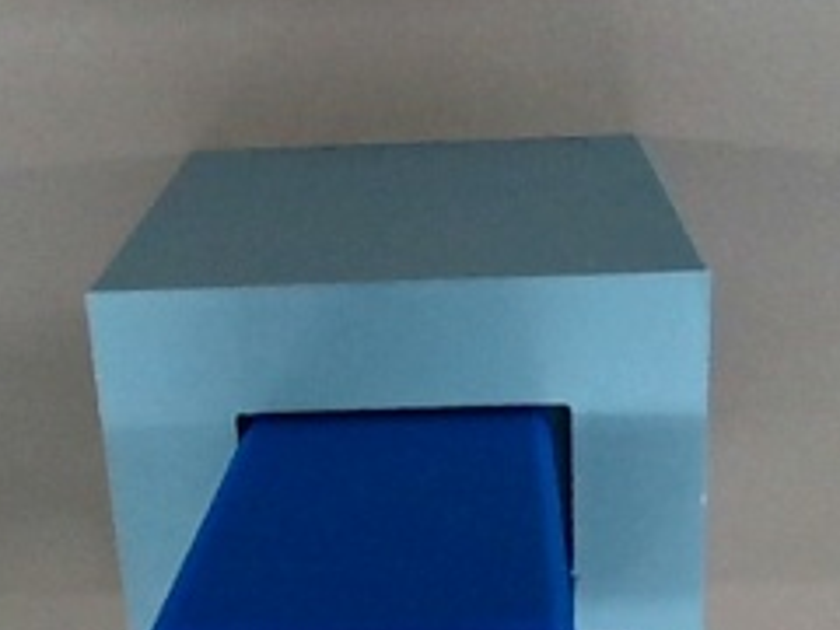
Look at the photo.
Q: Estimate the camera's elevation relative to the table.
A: 26.0 cm.
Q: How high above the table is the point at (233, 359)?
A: 7.8 cm.
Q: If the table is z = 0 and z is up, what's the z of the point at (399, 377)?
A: 7.8 cm.
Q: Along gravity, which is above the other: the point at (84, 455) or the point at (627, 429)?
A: The point at (627, 429).
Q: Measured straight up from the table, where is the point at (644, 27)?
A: 0.0 cm.
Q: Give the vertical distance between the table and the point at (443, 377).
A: 7.8 cm.
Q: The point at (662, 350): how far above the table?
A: 7.8 cm.
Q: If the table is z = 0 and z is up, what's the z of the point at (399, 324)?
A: 7.8 cm.
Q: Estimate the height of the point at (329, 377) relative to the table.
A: 7.8 cm.
